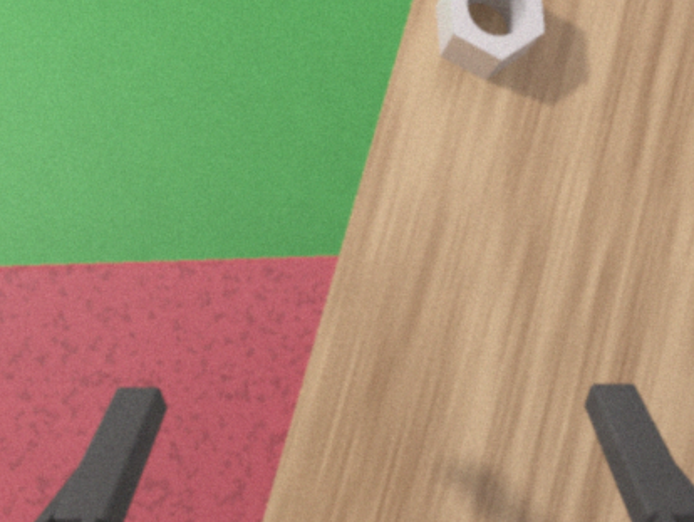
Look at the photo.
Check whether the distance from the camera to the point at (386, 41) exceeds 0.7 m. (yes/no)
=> yes
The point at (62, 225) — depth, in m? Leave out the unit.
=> 0.885
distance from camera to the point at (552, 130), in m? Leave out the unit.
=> 0.199
